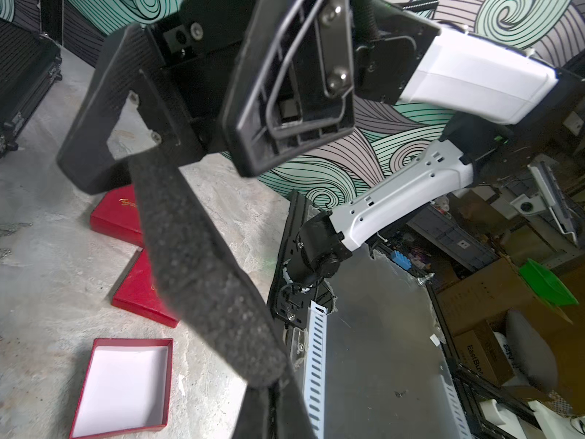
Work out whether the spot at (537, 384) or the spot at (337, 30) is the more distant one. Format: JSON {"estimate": "spot at (537, 384)"}
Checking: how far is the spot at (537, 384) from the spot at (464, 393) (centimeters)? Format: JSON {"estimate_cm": 135.9}
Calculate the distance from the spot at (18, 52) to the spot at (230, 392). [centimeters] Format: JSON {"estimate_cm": 60.2}
